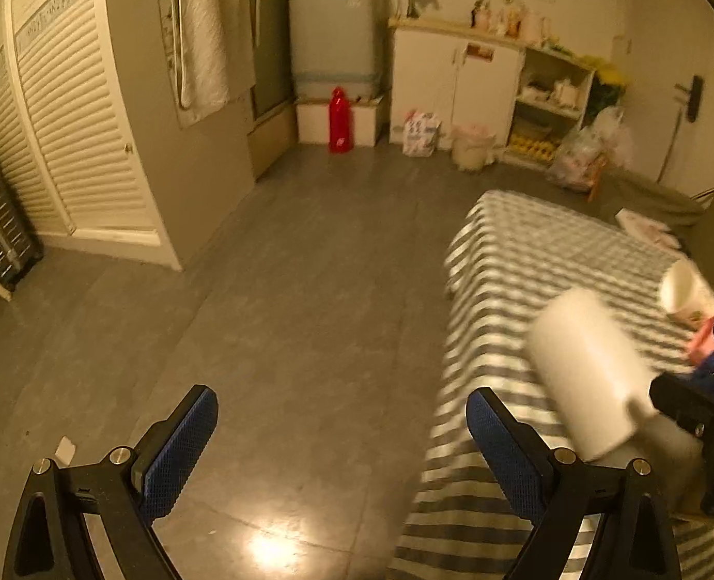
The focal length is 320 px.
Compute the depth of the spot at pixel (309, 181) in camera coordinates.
144.8 centimeters.

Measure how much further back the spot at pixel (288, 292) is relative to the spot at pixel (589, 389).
80.2 centimeters.

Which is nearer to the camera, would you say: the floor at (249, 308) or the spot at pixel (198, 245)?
The floor at (249, 308).

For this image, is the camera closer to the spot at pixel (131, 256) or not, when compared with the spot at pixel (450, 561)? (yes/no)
No.

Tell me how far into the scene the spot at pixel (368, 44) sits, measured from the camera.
131.6 centimeters.

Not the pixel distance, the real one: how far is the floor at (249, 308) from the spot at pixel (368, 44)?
147.4 centimeters.

